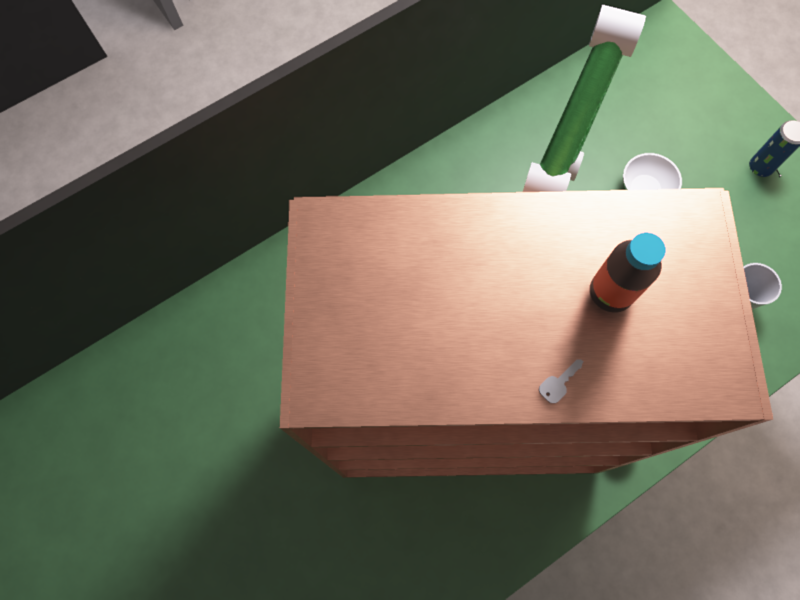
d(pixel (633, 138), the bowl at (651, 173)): 0.1 meters.
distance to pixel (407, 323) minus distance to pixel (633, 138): -0.8 meters.
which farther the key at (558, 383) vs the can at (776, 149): The can.
